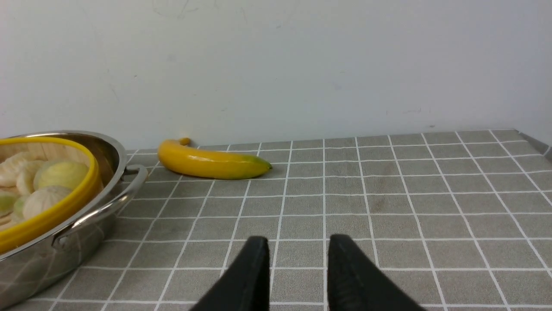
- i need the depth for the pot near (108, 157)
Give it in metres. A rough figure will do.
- Its depth is about 0.41 meters.
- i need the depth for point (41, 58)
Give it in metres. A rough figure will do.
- Its depth is about 0.51 meters.
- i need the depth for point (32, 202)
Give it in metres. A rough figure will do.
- Its depth is about 0.33 meters.
